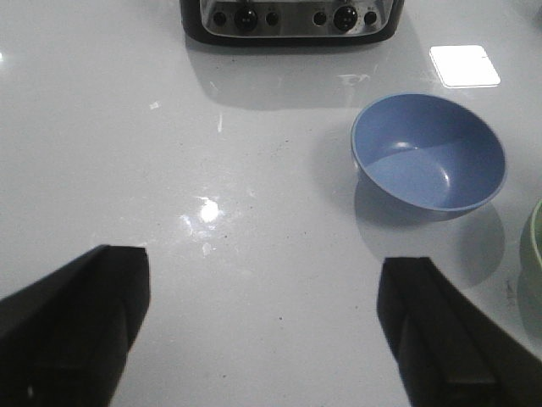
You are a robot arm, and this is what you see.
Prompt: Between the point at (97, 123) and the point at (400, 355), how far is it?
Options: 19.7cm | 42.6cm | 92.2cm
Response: 42.6cm

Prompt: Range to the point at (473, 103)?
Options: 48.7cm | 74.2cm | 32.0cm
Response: 48.7cm

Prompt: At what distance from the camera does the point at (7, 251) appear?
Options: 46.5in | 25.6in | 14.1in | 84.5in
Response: 14.1in

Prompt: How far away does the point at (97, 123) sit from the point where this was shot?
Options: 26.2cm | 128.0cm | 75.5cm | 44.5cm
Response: 44.5cm

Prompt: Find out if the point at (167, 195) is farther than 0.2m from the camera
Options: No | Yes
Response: Yes

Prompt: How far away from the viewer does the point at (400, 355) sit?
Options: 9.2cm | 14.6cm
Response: 9.2cm

